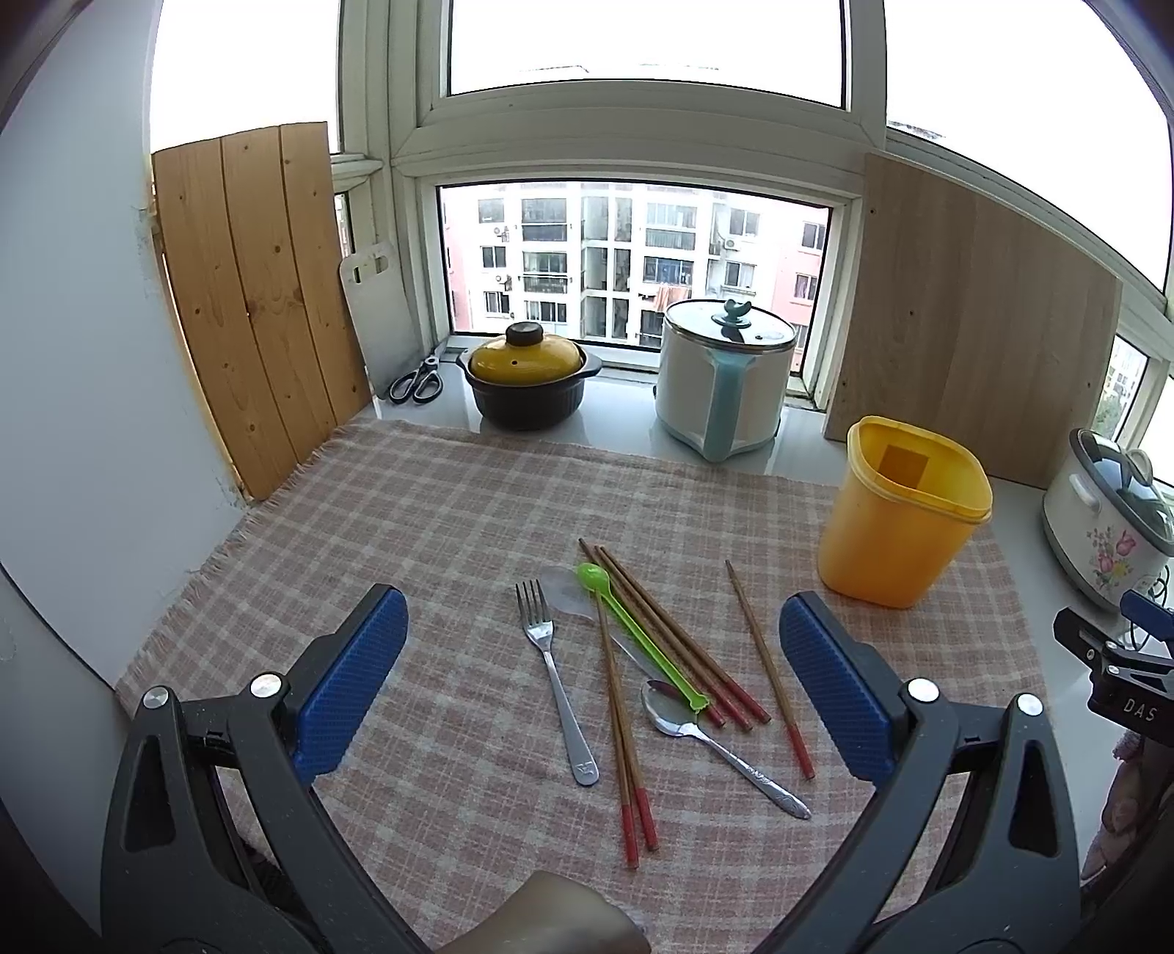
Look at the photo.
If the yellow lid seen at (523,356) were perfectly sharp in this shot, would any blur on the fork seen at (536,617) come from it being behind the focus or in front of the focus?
In front of the focus
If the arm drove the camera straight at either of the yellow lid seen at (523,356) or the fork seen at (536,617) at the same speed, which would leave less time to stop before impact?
The fork
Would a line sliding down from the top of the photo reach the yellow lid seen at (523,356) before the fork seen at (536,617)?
Yes
